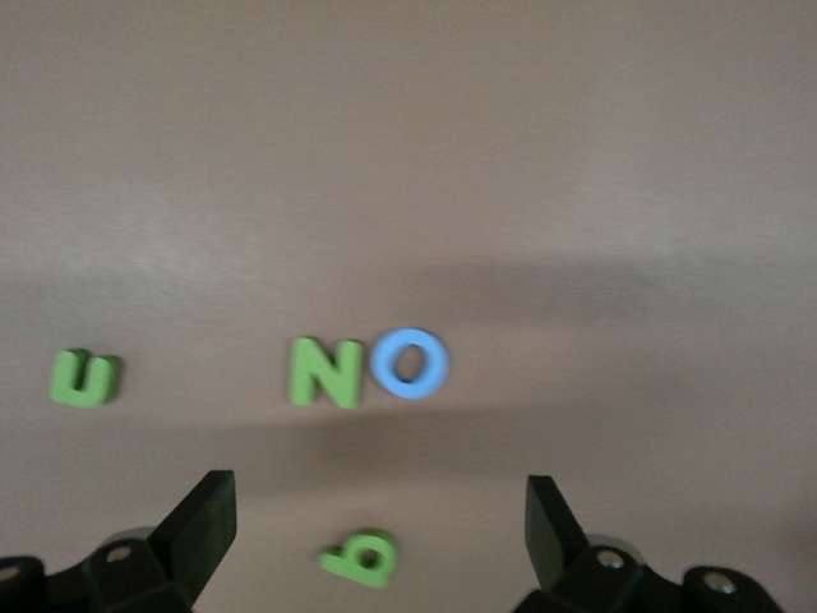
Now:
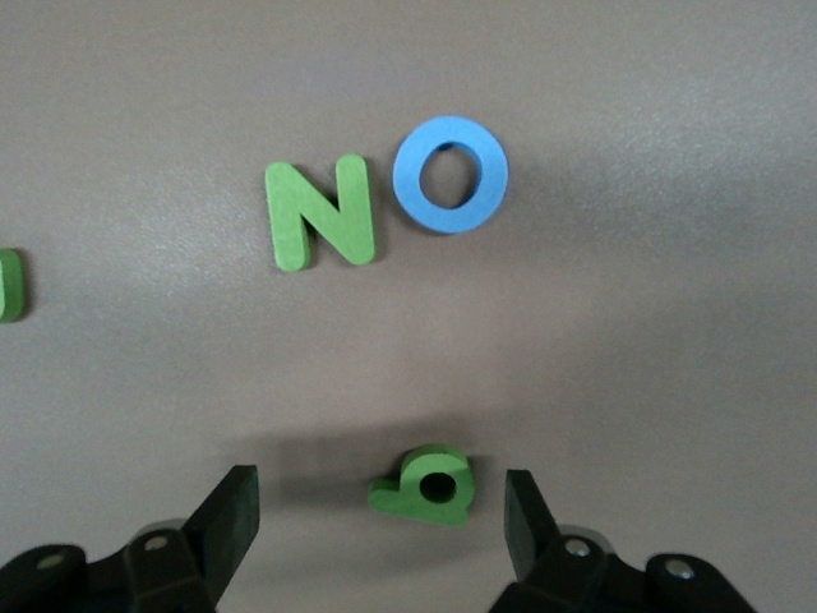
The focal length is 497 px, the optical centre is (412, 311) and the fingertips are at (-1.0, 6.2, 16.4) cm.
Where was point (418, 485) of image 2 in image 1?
[355, 555]
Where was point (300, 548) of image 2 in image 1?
[262, 588]
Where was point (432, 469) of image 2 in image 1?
[367, 546]
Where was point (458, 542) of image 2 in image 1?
[379, 600]
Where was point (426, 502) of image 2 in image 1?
[360, 567]
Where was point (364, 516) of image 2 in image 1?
[312, 571]
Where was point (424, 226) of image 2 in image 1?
[389, 391]
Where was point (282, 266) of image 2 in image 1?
[292, 401]
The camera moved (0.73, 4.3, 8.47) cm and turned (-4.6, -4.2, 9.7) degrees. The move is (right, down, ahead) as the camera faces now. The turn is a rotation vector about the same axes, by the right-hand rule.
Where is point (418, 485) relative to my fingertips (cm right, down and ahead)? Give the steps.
Same point in image 1: (355, 555)
Lens distortion: small, but the point shifts too little to triangulate reliably
Estimated depth ~ 15.6 cm
Right of the camera = (x - centre x) * depth / focal length = (418 - 412) * 15.6 / 497 = 0.2 cm
Down from the camera = (y - centre y) * depth / focal length = (485 - 311) * 15.6 / 497 = 5.5 cm
Offset = (right, down, depth) - fingertips = (0.2, 5.5, 15.6) - (-1.0, 6.2, 16.4) = (1.2, -0.7, -0.8) cm
Between the fingers? yes
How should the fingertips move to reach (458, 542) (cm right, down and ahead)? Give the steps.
Same point in image 1: (379, 600)
Lens distortion: small
Corrected for the turn = (379, 600) rotated by (4.6, 4.2, -9.7) degrees = (460, 548)
Disparity in y = 548 - 542 = 6 px, too small to triangulate
Estimated depth ~ 16.7 cm
Right of the camera = (x - centre x) * depth / focal length = (458 - 412) * 16.7 / 497 = 1.5 cm
Down from the camera = (y - centre y) * depth / focal length = (542 - 311) * 16.7 / 497 = 7.8 cm
Offset = (right, down, depth) - fingertips = (1.5, 7.8, 16.7) - (-1.0, 6.2, 16.4) = (2.5, 1.6, 0.3) cm
Between the fingers? maybe
